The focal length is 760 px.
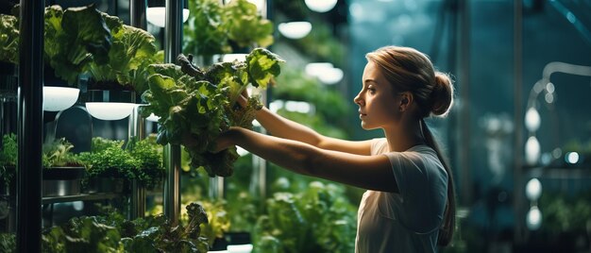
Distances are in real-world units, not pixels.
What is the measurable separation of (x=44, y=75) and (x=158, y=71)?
1.08ft

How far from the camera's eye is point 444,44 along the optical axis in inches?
318

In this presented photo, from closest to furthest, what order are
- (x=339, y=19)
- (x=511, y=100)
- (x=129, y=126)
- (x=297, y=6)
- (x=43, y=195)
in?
(x=43, y=195), (x=129, y=126), (x=297, y=6), (x=339, y=19), (x=511, y=100)

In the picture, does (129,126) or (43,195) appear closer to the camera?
(43,195)

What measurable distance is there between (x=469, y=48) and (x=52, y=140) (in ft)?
20.1

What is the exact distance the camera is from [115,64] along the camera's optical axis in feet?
7.39

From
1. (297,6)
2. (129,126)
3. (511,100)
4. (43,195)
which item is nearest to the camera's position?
(43,195)

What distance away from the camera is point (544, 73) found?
7.93m

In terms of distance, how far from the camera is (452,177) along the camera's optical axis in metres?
2.61

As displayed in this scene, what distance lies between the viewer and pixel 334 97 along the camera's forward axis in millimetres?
7293

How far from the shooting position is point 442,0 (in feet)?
26.6

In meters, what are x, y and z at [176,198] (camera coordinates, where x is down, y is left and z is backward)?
(0.23, 0.39, -2.47)

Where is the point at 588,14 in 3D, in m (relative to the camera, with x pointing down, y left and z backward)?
(-0.82, -2.16, -5.59)

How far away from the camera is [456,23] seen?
26.0ft

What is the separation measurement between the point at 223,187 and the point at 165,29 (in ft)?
5.06

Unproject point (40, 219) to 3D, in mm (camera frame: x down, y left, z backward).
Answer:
(236, 649, -1932)

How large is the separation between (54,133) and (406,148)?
1101mm

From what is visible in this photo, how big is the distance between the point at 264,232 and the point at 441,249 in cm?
192

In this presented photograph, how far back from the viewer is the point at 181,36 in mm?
2518

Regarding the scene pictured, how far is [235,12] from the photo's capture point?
132 inches

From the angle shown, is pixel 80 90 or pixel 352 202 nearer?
pixel 80 90

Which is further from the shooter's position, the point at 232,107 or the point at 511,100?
the point at 511,100

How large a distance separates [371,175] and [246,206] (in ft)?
6.90
